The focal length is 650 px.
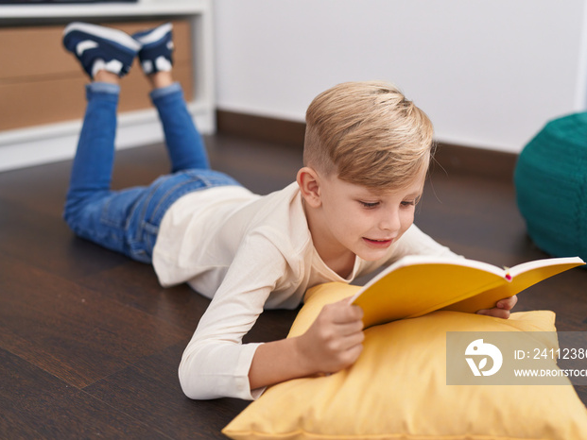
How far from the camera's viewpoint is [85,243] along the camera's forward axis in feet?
4.93

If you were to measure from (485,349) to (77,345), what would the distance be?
0.64 metres

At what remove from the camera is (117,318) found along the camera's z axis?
114 centimetres

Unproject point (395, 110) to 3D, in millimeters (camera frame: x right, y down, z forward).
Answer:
(129, -138, 822)

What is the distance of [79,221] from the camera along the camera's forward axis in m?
1.47

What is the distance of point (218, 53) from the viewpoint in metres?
2.71

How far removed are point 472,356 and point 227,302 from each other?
320 mm

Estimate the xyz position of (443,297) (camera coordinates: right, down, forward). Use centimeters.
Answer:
(19, 10, 80)

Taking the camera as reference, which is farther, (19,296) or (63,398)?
(19,296)

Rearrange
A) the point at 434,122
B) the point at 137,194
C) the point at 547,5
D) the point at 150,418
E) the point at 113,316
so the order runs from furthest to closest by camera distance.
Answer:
1. the point at 434,122
2. the point at 547,5
3. the point at 137,194
4. the point at 113,316
5. the point at 150,418

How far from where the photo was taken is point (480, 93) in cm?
207

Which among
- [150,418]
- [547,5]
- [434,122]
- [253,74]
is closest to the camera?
[150,418]

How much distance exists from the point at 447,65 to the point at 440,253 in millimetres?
1168

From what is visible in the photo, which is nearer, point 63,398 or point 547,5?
point 63,398

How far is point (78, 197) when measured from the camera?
1.47m

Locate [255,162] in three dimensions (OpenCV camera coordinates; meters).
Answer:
(-0.13, -0.20, 2.23)

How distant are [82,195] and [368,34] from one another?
4.01 feet

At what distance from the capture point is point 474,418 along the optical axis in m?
0.70

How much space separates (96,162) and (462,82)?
3.97ft

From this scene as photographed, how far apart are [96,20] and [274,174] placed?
2.90ft

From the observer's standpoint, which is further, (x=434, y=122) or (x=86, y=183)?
(x=434, y=122)

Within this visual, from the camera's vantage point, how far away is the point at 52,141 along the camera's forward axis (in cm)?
225

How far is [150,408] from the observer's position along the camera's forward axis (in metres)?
0.87
